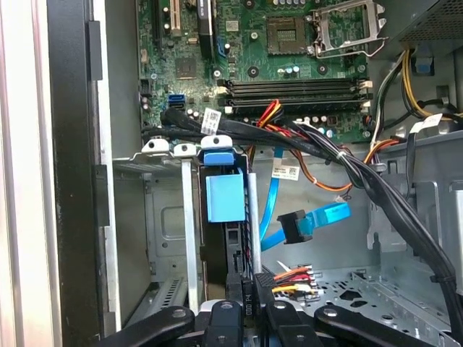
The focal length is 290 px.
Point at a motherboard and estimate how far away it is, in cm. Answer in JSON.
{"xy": [228, 57], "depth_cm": 30.6}
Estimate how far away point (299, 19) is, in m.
0.31
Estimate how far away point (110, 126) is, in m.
0.15
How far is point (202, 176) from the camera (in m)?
0.17
